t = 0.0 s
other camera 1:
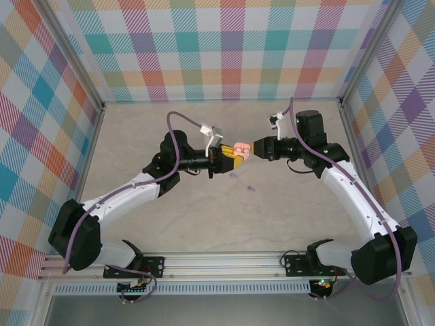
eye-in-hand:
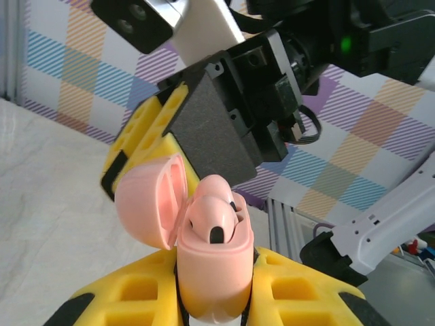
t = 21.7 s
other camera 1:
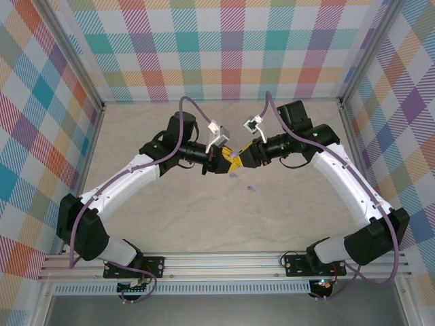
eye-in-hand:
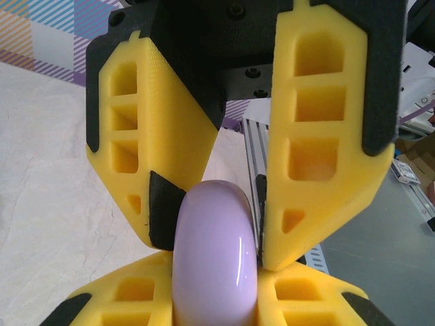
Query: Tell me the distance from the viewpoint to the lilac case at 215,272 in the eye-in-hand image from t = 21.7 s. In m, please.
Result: around 0.057 m
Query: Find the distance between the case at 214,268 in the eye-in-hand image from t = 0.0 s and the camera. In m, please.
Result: around 0.061 m
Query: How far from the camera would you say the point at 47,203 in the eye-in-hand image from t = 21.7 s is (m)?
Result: around 0.379 m
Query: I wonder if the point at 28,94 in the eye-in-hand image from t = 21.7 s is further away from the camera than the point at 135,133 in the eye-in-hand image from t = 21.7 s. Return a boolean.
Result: true
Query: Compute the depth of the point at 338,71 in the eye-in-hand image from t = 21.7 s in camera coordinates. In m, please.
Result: around 0.062 m
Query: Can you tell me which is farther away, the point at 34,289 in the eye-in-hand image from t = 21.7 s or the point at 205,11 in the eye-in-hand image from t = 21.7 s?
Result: the point at 34,289 in the eye-in-hand image from t = 21.7 s
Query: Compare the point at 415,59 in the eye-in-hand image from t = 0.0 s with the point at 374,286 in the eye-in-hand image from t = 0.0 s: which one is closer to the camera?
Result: the point at 415,59 in the eye-in-hand image from t = 0.0 s
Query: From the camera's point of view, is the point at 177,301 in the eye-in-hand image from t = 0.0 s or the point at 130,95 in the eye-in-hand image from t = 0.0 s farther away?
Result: the point at 130,95 in the eye-in-hand image from t = 0.0 s
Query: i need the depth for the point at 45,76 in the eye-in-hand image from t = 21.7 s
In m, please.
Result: around 0.567 m
